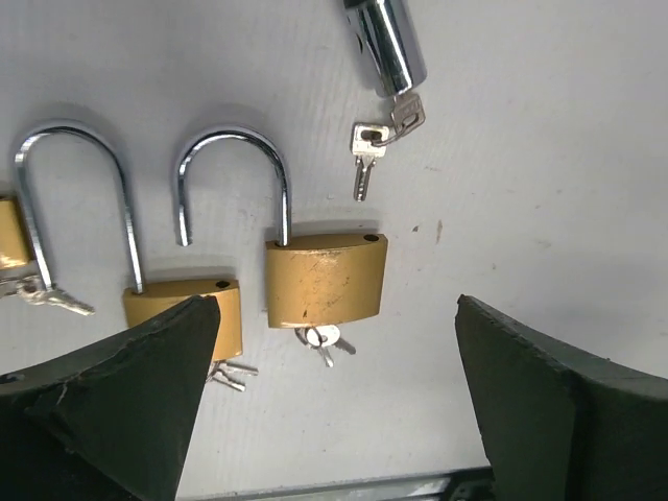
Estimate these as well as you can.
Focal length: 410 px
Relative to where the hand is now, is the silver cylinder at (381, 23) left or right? right
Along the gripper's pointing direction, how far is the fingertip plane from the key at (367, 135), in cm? around 9.6 cm
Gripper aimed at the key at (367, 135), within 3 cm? yes
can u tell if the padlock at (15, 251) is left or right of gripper left
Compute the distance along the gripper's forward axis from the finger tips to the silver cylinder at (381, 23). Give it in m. around 0.096 m
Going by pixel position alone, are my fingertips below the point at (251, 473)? no
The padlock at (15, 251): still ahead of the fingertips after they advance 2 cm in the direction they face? yes
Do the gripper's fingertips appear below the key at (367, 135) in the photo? yes
